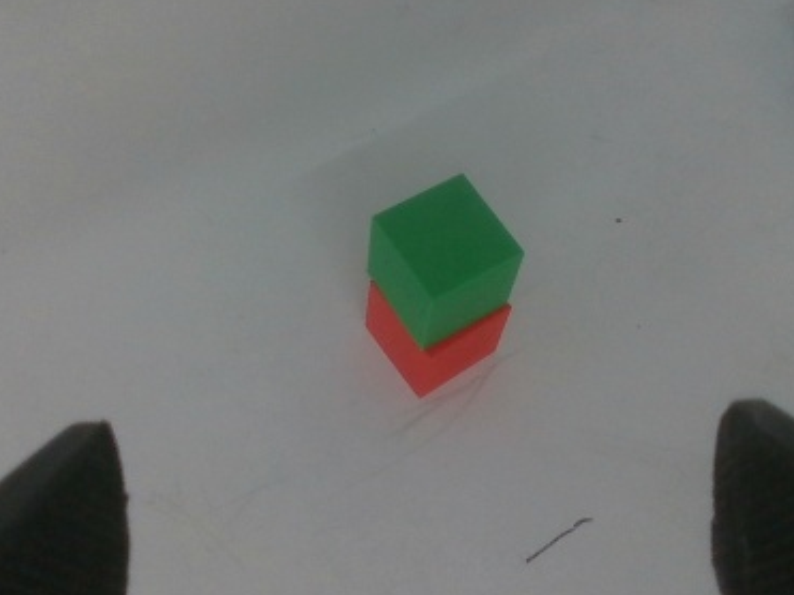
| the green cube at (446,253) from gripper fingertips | 301mm. |
